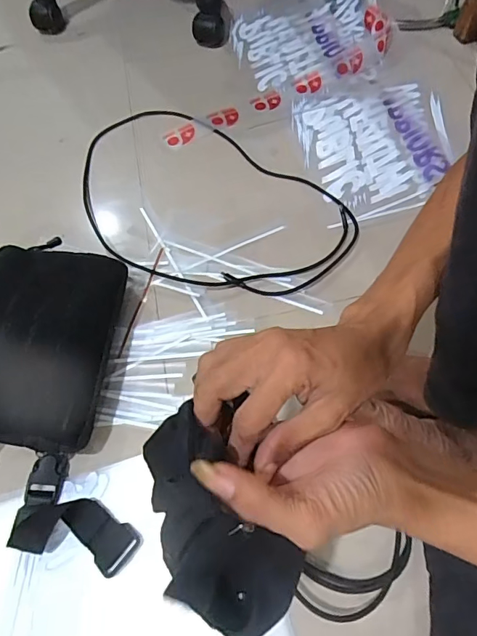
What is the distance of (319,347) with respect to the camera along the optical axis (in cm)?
27.0

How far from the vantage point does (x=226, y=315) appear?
0.575m

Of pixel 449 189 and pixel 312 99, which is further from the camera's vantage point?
pixel 312 99

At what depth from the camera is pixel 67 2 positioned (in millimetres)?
1194

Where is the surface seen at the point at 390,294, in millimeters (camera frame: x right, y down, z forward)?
(114, -18, 321)

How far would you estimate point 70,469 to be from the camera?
51.9 centimetres

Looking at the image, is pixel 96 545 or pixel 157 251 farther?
pixel 157 251

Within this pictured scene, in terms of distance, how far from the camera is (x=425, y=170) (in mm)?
667

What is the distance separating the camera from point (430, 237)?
1.135 feet

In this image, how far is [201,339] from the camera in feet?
1.846

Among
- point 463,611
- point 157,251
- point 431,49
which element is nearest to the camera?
point 463,611

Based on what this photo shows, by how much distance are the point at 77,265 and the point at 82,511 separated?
0.287 metres

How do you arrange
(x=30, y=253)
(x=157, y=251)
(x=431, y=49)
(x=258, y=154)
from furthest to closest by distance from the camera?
1. (x=431, y=49)
2. (x=258, y=154)
3. (x=157, y=251)
4. (x=30, y=253)

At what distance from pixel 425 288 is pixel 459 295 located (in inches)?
0.93

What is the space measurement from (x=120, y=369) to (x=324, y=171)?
435mm

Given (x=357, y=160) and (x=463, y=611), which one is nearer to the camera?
(x=463, y=611)

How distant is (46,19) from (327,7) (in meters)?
0.603

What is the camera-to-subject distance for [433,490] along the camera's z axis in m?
0.251

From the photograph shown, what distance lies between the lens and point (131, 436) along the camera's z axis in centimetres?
52.1

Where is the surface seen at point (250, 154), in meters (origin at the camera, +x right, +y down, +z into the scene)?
(0.021, -0.271, 0.704)

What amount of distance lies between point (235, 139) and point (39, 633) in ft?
2.280

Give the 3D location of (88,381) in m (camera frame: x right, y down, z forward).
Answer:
(-0.171, 0.071, 0.506)

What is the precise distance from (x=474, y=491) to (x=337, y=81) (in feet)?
2.466
